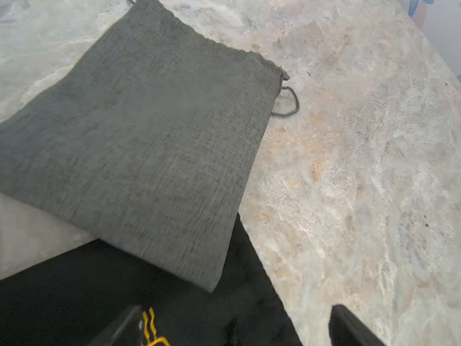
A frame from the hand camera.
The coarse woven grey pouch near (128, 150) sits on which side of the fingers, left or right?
left
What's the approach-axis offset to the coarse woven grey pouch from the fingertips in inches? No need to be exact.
about 5 in
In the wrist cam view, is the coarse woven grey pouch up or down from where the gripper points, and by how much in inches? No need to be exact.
1 in up
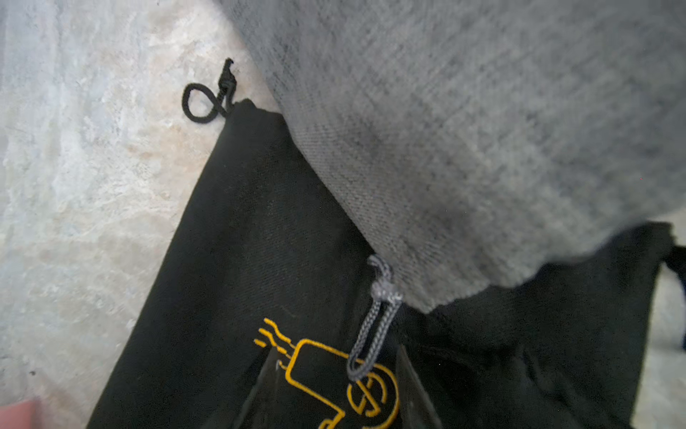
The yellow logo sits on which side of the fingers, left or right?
right
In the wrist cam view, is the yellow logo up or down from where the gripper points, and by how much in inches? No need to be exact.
1 in down
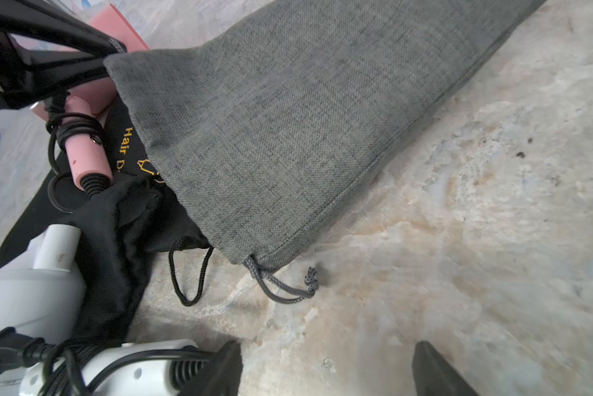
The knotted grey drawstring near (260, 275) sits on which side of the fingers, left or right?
left
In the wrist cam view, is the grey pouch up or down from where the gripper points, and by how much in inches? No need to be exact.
3 in up
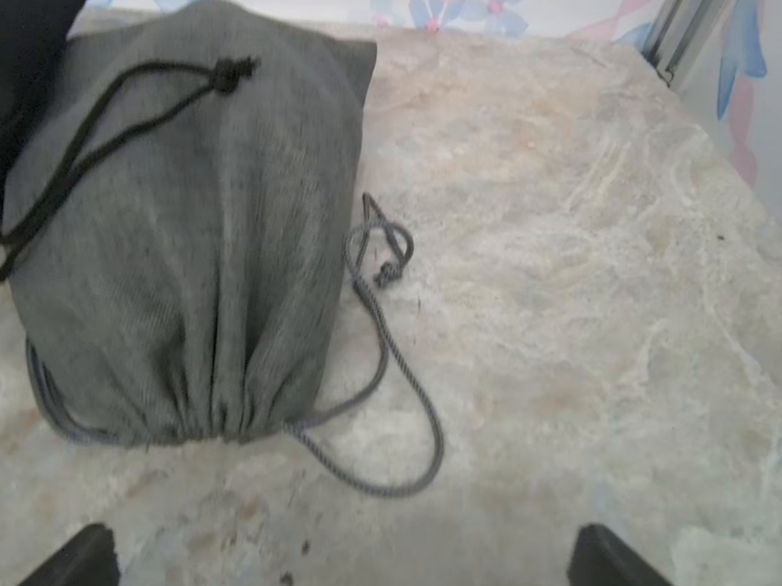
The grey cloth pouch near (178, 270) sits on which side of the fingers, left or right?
left
